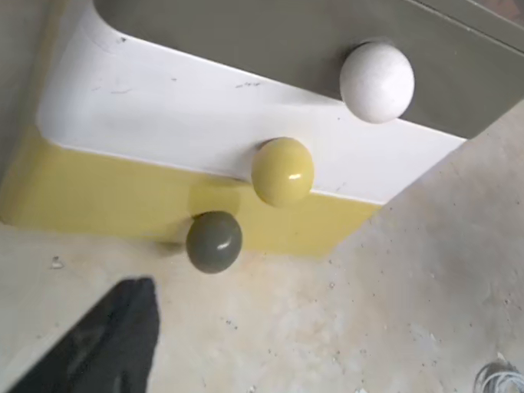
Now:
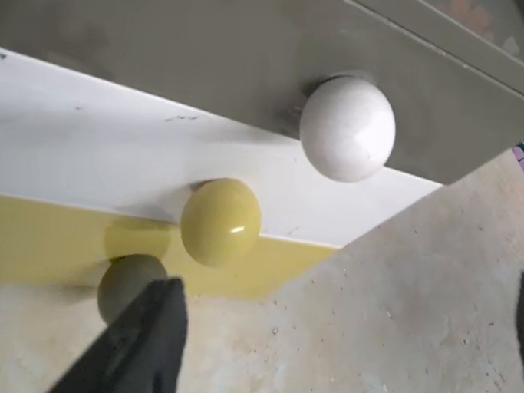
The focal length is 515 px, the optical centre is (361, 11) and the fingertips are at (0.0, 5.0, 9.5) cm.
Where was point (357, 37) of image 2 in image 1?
[381, 11]
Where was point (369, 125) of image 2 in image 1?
[391, 76]
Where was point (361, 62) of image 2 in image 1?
[385, 31]
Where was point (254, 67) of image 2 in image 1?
[301, 41]
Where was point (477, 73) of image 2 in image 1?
[480, 35]
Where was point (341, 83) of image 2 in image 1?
[369, 46]
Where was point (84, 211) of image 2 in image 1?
[176, 170]
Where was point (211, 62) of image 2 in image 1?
[269, 37]
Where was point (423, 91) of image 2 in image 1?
[439, 54]
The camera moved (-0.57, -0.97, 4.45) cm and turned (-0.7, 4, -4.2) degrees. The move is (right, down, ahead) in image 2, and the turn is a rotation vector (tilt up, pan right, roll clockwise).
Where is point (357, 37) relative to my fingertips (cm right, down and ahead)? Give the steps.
Match in image 1: (381, 11)
Lens distortion: small
Corrected for the turn = (381, 11) rotated by (0.7, -4, 4.2) degrees = (345, 5)
Shift in y = 5 − 37 = -32 px
Pixels from centre = 5 − 11 = -6 px
Depth = (focal length × move down − pixels from centre × move ahead) ÷ shift = (515 × (-0.97) − (-6) × 4.45) ÷ (-32) = (-499.55 − (-26.7)) ÷ (-32) = -472.85 ÷ (-32) = 14.8 cm
Right of the camera = (x − centre x) × depth ÷ focal length = (357 − 361) × 14.8 ÷ 515 = -0.1 cm
Down from the camera = (y − centre y) × depth ÷ focal length = (37 − 11) × 14.8 ÷ 515 = 0.7 cm
Offset = (right, down, depth) − fingertips = (-0.1, 0.7, 14.8) − (0.0, 5.0, 9.5) = (-0.1, -4.3, 5.3) cm
Between the fingers? no
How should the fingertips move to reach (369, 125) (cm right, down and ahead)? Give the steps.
Match in image 1: (391, 76)
Lens distortion: small
Corrected for the turn = (391, 76) rotated by (0.7, -4, 4.2) degrees = (350, 70)
Shift in y = 70 − 125 = -55 px
Pixels from centre = 70 − 11 = 59 px
Depth = (focal length × move down − pixels from centre × move ahead) ÷ shift = (515 × (-0.97) − 59 × 4.45) ÷ (-55) = (-499.55 − 262.55) ÷ (-55) = -762.1 ÷ (-55) = 13.9 cm
Right of the camera ≈ 0.2 cm
Down from the camera ≈ 2.9 cm
Offset = (right, down, depth) − fingertips = (0.2, 2.9, 13.9) − (0.0, 5.0, 9.5) = (0.2, -2.1, 4.4) cm
Between the fingers? no
